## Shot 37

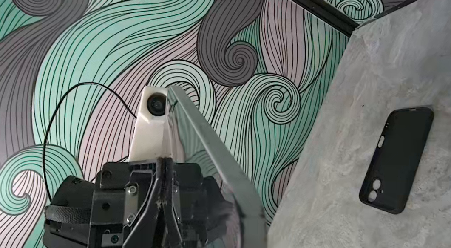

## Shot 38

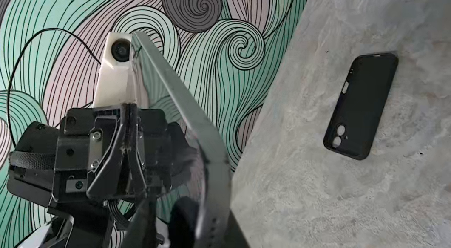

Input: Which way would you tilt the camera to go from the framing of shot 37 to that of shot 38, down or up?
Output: Down.
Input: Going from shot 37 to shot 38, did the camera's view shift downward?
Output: Yes.
